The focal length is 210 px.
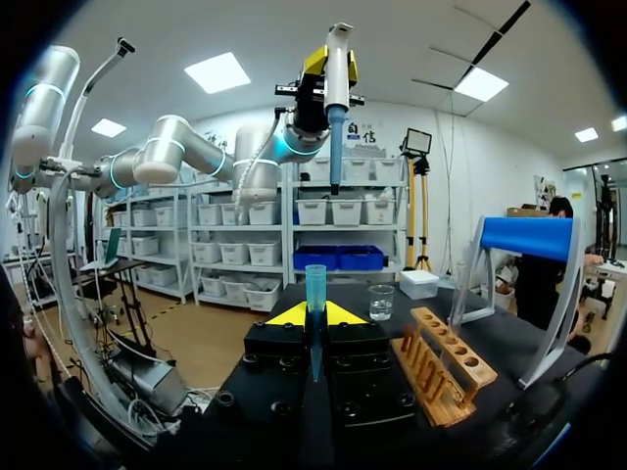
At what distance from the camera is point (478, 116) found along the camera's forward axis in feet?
7.00

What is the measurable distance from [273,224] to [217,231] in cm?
96.7

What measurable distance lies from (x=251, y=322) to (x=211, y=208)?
129.0 cm

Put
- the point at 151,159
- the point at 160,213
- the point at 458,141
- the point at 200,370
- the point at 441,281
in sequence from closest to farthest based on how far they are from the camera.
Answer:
the point at 151,159, the point at 441,281, the point at 200,370, the point at 160,213, the point at 458,141

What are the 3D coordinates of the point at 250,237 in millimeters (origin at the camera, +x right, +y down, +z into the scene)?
(-823, 103, 2431)

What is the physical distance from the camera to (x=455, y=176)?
92.21 inches

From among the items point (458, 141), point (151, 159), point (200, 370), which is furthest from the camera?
point (458, 141)

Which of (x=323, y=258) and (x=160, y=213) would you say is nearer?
(x=323, y=258)

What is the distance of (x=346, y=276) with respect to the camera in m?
2.24

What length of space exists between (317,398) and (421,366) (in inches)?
6.39

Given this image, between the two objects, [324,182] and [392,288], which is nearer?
[392,288]

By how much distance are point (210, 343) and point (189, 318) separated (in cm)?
55.6

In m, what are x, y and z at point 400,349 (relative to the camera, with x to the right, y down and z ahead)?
(0.160, 0.234, 0.330)

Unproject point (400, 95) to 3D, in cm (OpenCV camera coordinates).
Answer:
(108.0, -175.1, 213.9)

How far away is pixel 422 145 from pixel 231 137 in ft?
7.91

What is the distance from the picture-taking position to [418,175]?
2.34m

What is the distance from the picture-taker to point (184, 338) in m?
1.36

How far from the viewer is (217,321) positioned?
1772mm

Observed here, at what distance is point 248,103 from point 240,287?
7.847 ft

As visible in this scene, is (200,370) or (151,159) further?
(200,370)

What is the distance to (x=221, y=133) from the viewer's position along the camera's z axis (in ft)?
8.30

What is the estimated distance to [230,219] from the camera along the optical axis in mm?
2064

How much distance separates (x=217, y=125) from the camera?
2537 millimetres
